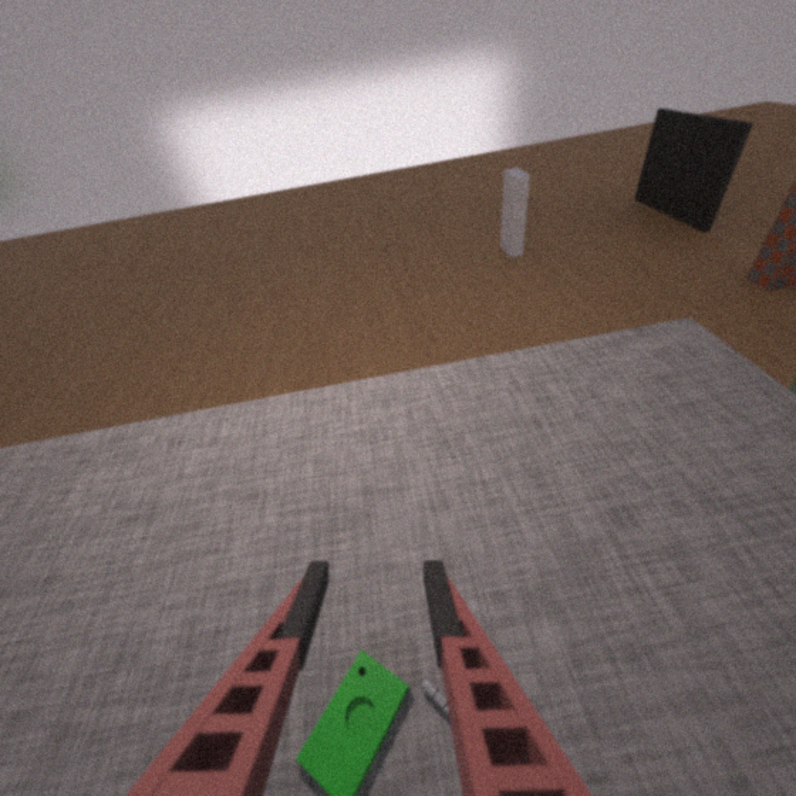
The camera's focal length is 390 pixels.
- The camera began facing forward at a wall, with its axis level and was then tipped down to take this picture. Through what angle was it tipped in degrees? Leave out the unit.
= 42
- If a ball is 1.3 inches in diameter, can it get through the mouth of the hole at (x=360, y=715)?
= No.
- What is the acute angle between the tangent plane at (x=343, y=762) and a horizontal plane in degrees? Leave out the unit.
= 0
